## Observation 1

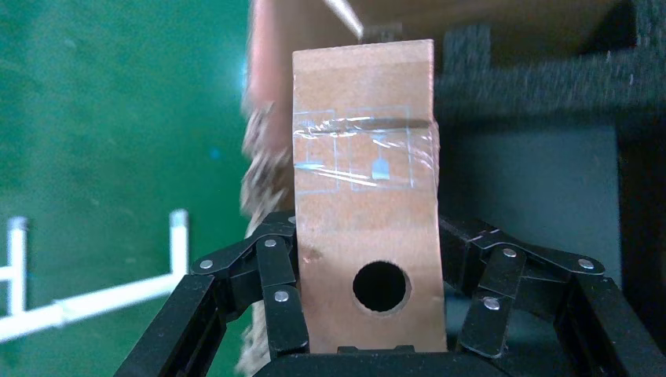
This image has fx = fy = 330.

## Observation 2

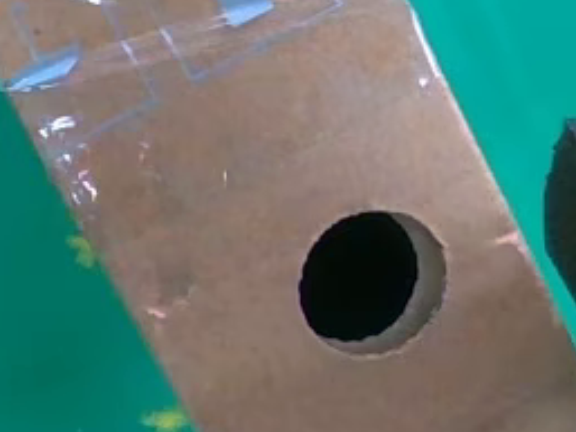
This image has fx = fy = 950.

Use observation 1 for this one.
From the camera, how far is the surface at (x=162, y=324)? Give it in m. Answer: 0.087 meters
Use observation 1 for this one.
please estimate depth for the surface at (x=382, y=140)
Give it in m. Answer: 0.125 meters
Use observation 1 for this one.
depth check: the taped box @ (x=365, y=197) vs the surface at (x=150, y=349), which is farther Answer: The taped box @ (x=365, y=197)
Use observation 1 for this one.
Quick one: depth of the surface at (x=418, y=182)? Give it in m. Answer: 0.124 meters
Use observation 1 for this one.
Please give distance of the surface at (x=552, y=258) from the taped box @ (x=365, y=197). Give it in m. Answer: 0.063 meters
